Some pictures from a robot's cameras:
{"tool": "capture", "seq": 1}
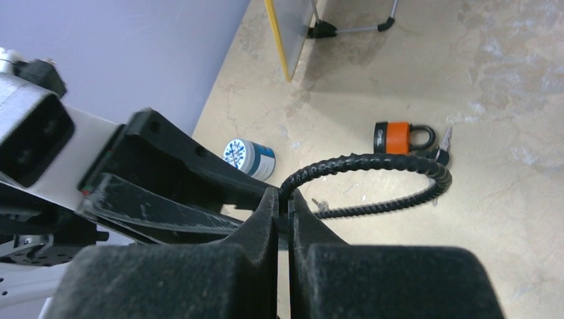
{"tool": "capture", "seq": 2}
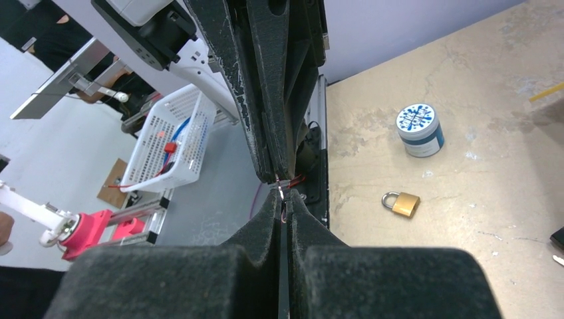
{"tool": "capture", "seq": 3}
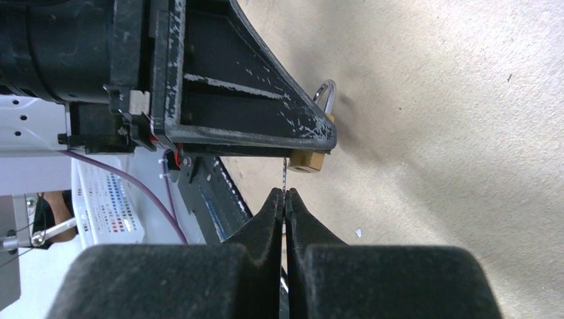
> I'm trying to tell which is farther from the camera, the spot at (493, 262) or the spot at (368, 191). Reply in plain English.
The spot at (368, 191) lies farther out.
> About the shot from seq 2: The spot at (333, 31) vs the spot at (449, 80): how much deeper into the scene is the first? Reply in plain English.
My estimate is 12.9 cm.
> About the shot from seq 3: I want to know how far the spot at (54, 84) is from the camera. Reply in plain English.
Its depth is about 12.8 cm.
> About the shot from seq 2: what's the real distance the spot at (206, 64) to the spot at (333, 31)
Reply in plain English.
Estimated: 36.0 cm.
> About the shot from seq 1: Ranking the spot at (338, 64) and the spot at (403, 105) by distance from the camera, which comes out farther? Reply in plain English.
The spot at (338, 64) is the more distant one.
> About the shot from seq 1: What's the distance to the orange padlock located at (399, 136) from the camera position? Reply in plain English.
Around 36.0 cm.
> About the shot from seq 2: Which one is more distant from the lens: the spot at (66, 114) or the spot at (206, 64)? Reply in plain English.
That's the spot at (66, 114).
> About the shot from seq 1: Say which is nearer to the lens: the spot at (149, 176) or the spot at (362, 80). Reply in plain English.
Pretty sure it's the spot at (149, 176).
